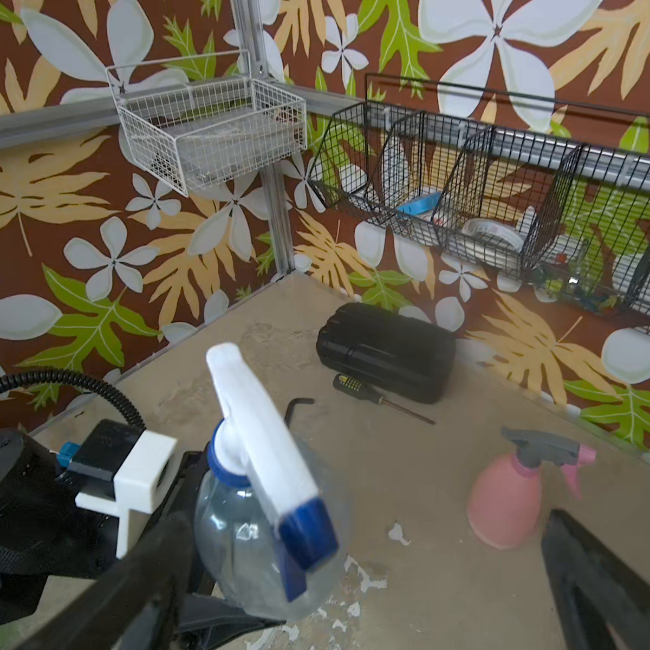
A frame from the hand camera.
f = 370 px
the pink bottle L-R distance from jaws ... right 6.5 inches
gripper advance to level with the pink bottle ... 9.7 inches
